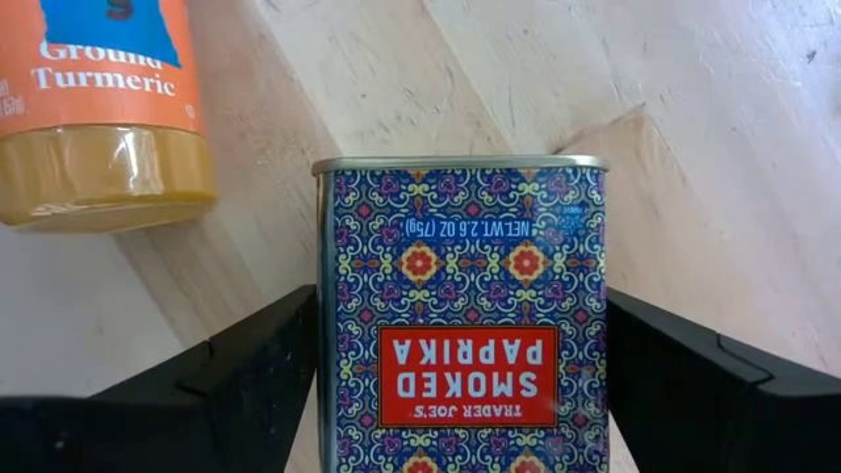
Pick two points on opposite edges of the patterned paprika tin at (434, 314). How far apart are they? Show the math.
Physical size ≈ 6.0 cm
Edges: (320, 316), (606, 313)
Size in the image = √((606 − 320)² + (316 − 313)²) = 286 px
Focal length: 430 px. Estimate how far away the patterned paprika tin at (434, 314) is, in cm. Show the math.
Depth = focal length × physical size ÷ size in the image = 430 × 6.0 ÷ 286 = 9.0 cm
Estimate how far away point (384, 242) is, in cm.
8.9
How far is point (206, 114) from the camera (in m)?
0.137
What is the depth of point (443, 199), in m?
0.088
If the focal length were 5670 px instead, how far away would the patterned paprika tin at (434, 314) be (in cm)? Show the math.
Depth = focal length × physical size ÷ size in the image = 5670 × 6.0 ÷ 286 = 119.0 cm
